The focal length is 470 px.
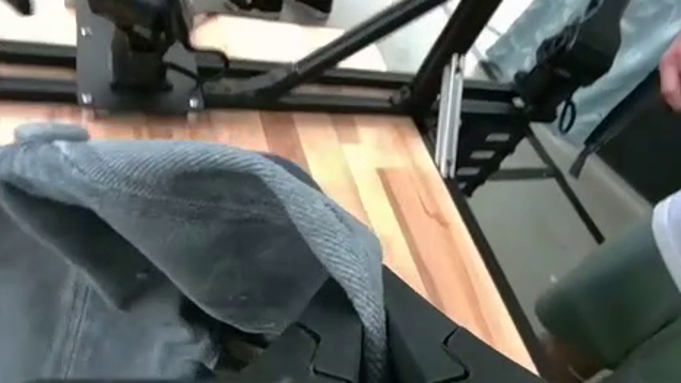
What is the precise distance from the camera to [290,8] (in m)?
2.240

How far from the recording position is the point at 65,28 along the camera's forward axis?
0.539 metres

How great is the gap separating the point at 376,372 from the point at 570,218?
2324 mm

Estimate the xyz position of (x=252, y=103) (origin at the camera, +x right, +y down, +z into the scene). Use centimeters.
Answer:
(-10.7, -10.7, 57.4)

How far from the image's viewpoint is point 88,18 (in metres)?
0.533

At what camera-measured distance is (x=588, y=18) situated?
2.263 ft

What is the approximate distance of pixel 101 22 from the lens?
53.5 cm

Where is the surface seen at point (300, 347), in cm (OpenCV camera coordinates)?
(-0.6, 2.2, 6.6)

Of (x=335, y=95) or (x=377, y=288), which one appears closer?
(x=377, y=288)

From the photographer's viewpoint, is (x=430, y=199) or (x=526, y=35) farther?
(x=526, y=35)

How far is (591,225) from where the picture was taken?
7.135 feet

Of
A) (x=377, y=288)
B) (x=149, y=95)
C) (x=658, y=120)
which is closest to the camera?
(x=377, y=288)

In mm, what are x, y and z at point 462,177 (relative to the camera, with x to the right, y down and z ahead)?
(212, -24, 833)

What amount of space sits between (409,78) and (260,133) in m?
0.252

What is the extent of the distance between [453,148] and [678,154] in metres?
2.122

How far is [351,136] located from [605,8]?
1.352ft

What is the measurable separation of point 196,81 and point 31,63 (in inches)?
6.68

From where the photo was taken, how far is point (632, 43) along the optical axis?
2.137 m

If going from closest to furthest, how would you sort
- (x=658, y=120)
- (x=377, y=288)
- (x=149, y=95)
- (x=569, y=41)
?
(x=377, y=288) < (x=149, y=95) < (x=569, y=41) < (x=658, y=120)

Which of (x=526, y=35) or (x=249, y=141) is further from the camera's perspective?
(x=526, y=35)

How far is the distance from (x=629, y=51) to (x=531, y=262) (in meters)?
1.079

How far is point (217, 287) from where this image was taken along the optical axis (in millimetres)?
121

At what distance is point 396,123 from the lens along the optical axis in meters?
0.663
